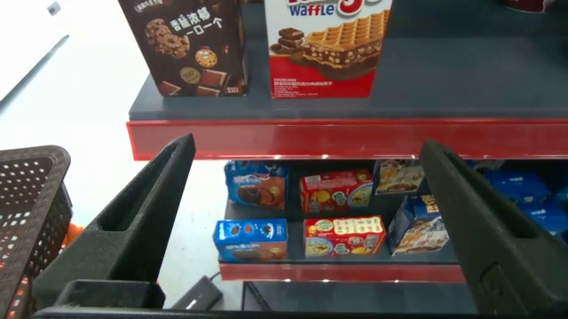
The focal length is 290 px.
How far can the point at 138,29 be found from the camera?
231mm

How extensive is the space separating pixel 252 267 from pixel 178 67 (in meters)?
0.427

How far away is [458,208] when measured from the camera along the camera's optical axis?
3.88 inches

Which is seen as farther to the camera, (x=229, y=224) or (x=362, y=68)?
(x=229, y=224)

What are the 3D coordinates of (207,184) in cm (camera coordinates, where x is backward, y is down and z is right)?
(-122.1, 8.5, -33.0)

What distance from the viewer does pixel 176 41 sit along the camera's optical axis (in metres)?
0.237

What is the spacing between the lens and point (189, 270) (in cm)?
101.8

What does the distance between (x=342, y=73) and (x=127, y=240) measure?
222 millimetres

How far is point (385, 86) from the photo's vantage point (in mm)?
296

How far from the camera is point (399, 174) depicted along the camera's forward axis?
1.885 ft

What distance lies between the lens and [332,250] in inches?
21.90

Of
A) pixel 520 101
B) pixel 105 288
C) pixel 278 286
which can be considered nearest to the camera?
pixel 105 288

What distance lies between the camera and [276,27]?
0.220m

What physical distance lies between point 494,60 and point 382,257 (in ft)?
1.229

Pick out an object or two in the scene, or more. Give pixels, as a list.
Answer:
- black basket [32,213]

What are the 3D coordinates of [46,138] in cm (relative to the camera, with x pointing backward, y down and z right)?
(-136.0, -12.3, -113.1)

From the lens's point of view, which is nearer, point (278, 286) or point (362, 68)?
point (362, 68)

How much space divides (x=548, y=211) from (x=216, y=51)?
0.616 metres
